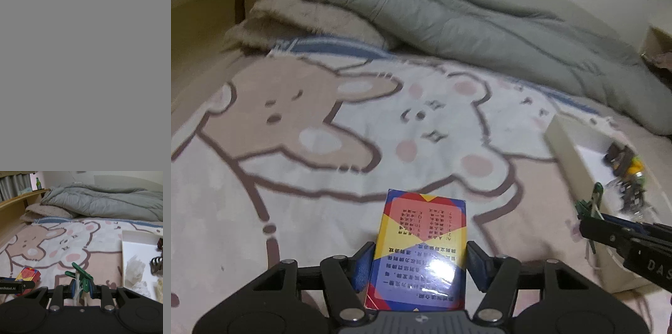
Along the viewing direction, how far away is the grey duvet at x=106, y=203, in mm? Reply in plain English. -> The range from the camera to the grey duvet at x=106, y=203 is 616 millimetres.
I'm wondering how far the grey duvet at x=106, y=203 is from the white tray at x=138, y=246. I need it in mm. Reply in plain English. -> Straight-line distance, the white tray at x=138, y=246 to the grey duvet at x=106, y=203: 462 millimetres.
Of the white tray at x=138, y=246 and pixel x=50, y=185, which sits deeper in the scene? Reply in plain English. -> Between the white tray at x=138, y=246 and pixel x=50, y=185, the greater distance from the camera belongs to pixel x=50, y=185.
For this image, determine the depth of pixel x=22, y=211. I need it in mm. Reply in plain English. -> The distance between the lens and pixel x=22, y=211 is 929 millimetres.
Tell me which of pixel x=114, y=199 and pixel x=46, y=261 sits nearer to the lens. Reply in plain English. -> Of pixel x=46, y=261 and pixel x=114, y=199, the one nearer the lens is pixel x=46, y=261.
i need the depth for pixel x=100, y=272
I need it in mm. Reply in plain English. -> In this image, the depth of pixel x=100, y=272 is roughly 241 millimetres.
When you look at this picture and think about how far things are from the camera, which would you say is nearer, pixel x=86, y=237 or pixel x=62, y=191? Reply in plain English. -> For pixel x=86, y=237 versus pixel x=62, y=191, closer to the camera is pixel x=86, y=237.
